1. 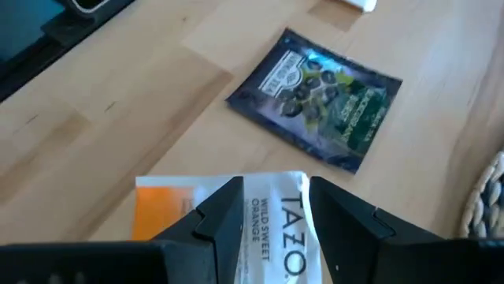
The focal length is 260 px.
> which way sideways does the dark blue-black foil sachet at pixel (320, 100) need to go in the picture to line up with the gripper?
left
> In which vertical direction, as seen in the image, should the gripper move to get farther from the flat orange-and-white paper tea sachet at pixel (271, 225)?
up
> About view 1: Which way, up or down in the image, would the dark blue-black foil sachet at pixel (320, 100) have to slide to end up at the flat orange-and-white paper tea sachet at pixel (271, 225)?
down
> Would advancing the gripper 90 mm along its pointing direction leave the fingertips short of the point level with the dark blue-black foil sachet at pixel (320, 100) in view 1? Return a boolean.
false
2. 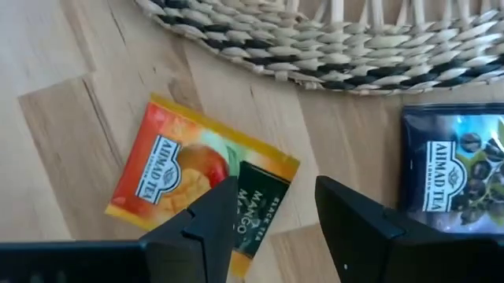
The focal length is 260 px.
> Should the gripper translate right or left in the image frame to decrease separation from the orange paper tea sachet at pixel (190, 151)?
left
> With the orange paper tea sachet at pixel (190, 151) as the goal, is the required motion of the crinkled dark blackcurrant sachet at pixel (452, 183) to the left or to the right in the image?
left
